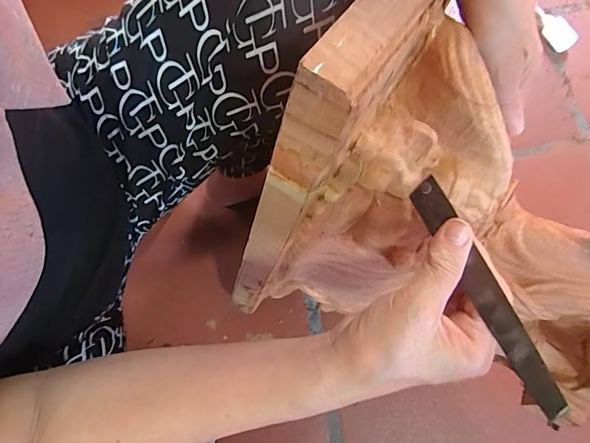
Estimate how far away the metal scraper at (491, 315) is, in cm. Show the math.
Edges: (418, 184), (558, 418)
Actual size ≈ 15.2 cm
Size in pixels = √((558 - 418)² + (418 - 184)²) = 273 px
Focal length ≈ 410 px
Distance = focal length · actual size / size in pixels = 410 · 15.2 / 273 = 22.8 cm
